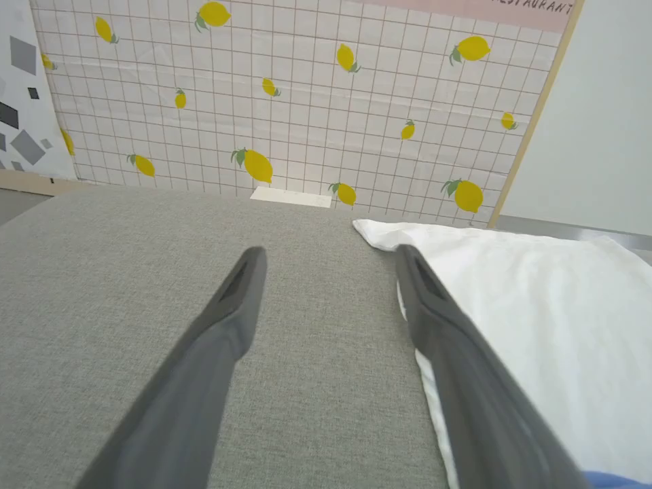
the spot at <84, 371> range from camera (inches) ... 9
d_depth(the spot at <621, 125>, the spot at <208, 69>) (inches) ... 6
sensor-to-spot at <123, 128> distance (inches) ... 36
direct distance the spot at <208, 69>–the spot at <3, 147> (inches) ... 30
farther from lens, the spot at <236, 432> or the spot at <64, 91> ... spot at <64, 91>
